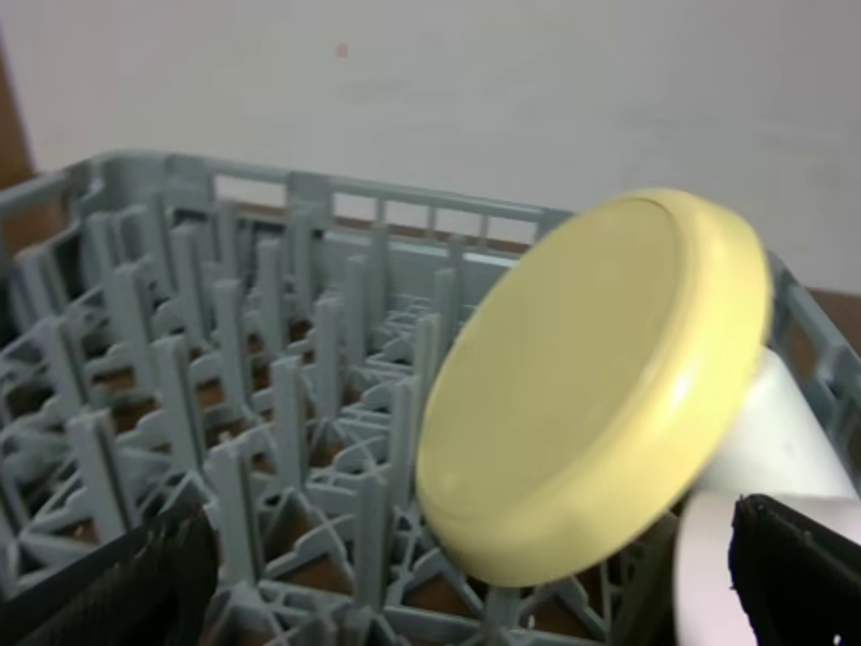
| Euclidean distance to the yellow plate at (596,375) from fingertips | 111mm. |
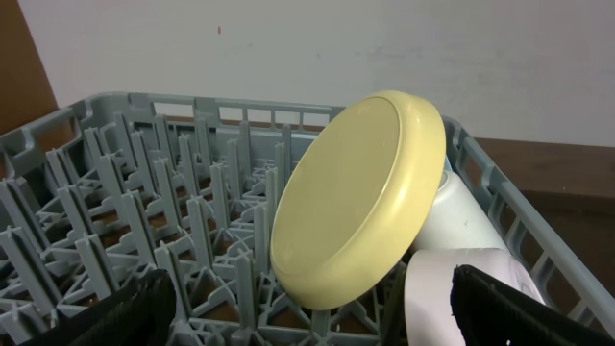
| Euclidean distance to the yellow plate at (357,200) from fingertips | 102mm. |
